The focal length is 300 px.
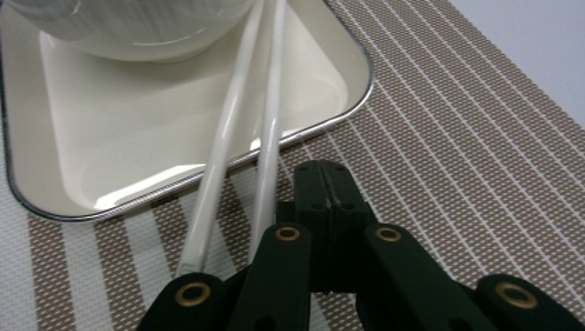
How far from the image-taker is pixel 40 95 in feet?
0.457

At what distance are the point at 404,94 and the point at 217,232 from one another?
0.367 feet

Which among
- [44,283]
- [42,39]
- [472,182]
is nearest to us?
[44,283]

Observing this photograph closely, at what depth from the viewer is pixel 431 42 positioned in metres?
0.168

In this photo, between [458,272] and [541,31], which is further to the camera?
[541,31]

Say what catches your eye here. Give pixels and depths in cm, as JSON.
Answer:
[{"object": "square white plate", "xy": [97, 171], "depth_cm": 12.8}, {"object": "striped placemat", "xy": [457, 138], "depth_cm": 14.1}]

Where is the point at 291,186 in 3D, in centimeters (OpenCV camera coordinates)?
(0.0, 0.8, 11.3)

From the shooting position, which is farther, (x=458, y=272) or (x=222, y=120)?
(x=222, y=120)

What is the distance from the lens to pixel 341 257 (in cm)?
7.7

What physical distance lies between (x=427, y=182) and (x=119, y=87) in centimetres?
15.2

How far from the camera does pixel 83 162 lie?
129 mm

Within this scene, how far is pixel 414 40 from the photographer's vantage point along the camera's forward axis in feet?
0.551

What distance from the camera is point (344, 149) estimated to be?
0.137 metres

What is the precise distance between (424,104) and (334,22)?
60mm

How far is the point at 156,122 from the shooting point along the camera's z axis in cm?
13.9

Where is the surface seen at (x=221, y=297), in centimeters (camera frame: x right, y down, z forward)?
(-1.3, 2.4, 5.5)

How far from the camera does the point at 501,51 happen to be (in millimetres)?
166

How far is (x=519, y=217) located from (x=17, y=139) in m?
0.205
